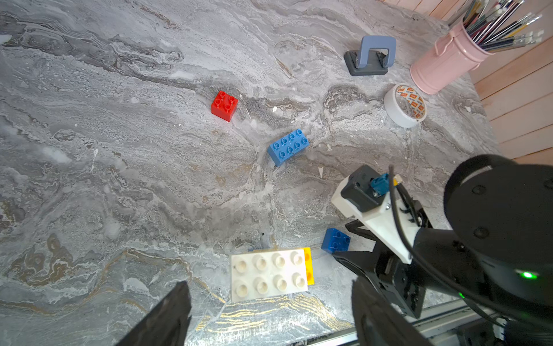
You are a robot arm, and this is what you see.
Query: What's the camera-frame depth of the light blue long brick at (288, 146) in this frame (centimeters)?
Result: 30.7 centimeters
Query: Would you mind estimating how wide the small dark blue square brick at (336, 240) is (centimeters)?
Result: 3.9 centimeters
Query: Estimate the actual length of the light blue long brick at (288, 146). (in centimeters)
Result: 6.6 centimeters
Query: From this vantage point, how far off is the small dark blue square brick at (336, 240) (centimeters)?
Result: 28.3 centimeters
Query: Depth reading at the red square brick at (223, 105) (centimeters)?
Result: 29.9 centimeters
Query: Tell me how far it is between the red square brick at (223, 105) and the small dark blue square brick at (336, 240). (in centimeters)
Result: 25.3 centimeters
